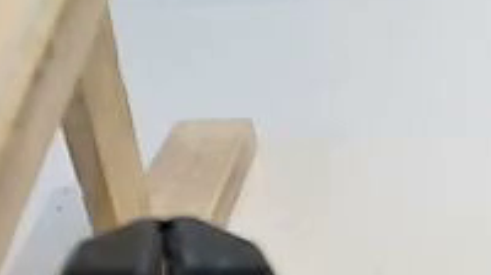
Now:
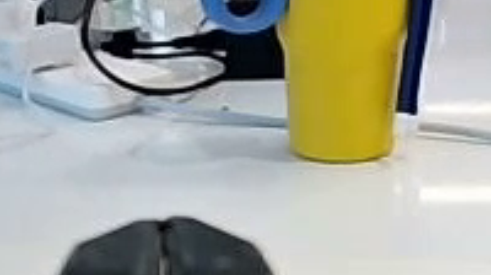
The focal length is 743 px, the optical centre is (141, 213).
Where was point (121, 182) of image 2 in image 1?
out of view
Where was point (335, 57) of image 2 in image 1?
out of view
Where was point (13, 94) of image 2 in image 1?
out of view
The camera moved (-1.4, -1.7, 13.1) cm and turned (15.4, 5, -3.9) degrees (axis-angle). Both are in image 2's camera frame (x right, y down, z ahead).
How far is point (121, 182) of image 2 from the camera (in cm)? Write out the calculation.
Match in image 1: out of view, so can't triangulate
Depth ≈ 46.6 cm
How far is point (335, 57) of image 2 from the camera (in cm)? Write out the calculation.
Match in image 1: out of view, so can't triangulate
Depth ≈ 44.2 cm
